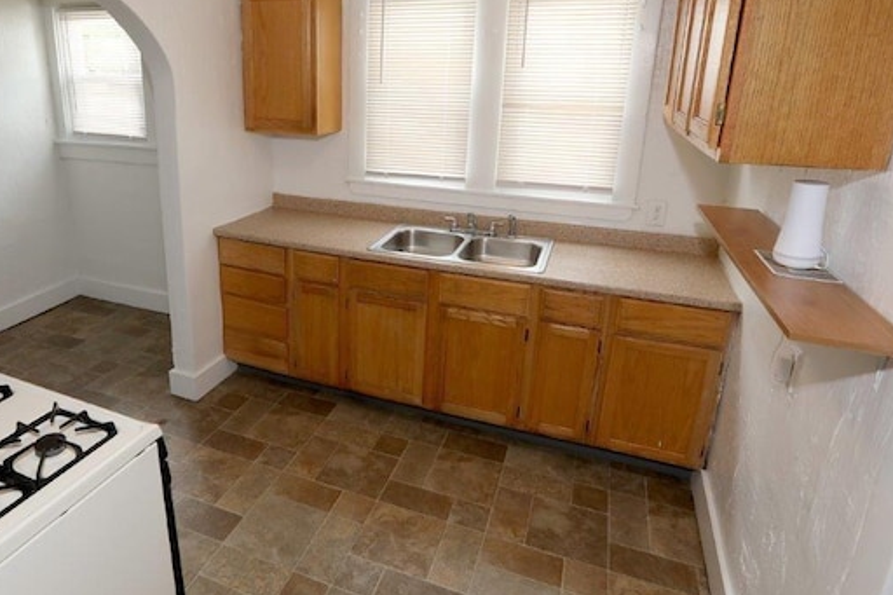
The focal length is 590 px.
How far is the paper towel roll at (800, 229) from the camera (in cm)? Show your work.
Edges: (804, 179), (796, 269)
Physical size: about 22.4 cm
Apparent size = sqrt((804 - 796)^2 + (269 - 179)^2) = 90 px
Depth = focal length * physical size / apparent size = 590 * 22.4 / 90 = 146.8 cm
